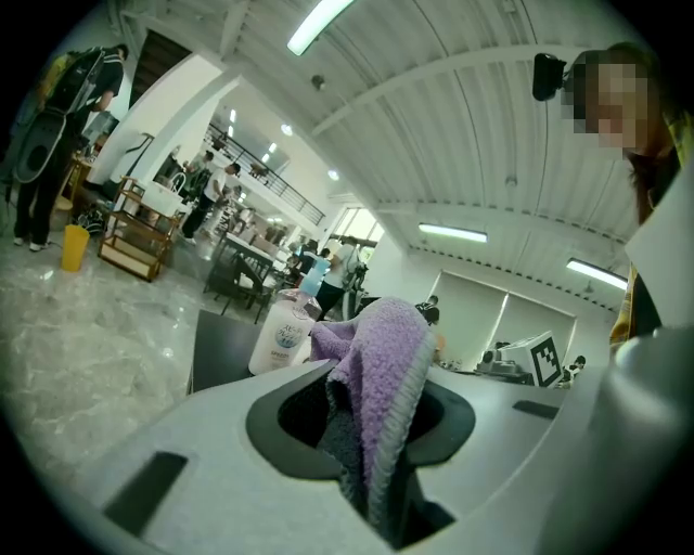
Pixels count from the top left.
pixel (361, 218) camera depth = 522 centimeters
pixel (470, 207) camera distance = 208 centimeters
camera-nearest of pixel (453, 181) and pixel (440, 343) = Pixel (453, 181)
